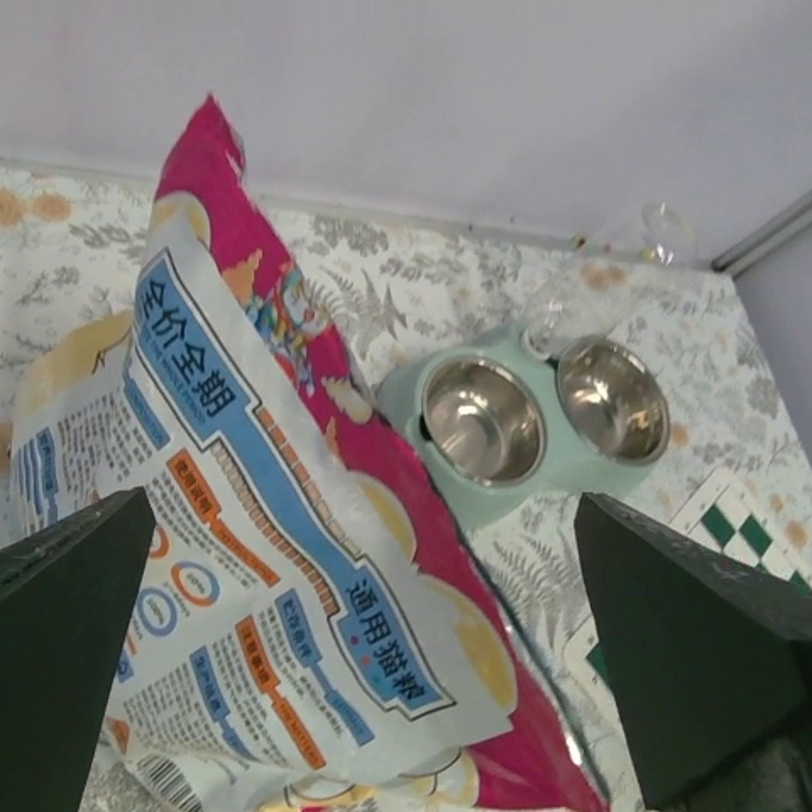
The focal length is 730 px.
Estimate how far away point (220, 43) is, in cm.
53.1
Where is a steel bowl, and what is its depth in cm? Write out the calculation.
Location: (608, 389)
Edges: (565, 353), (663, 451)
Apparent size = sqrt((663 - 565)**2 + (451 - 353)**2) = 139 px
Actual size ~ 13.1 cm
Depth = focal length * actual size / apparent size = 730 * 13.1 / 139 = 68.8 cm
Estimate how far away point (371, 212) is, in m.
0.730
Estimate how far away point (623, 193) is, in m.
0.804
